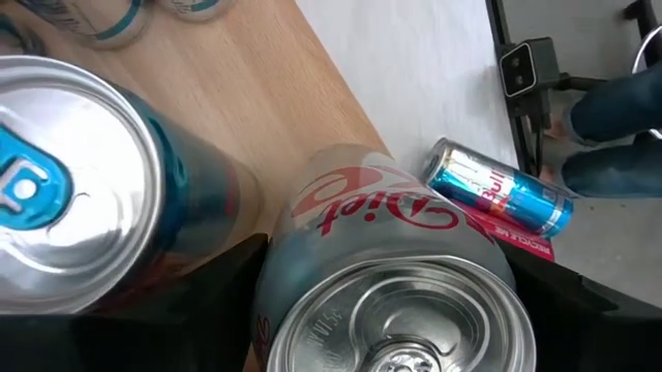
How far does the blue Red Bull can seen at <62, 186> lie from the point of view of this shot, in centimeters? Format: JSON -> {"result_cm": 6.4}
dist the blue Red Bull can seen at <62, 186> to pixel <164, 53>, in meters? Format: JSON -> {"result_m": 0.164}
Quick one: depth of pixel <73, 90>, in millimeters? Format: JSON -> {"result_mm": 66}
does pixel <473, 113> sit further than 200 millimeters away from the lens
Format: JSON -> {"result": true}
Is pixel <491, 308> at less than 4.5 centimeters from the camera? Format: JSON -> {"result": false}
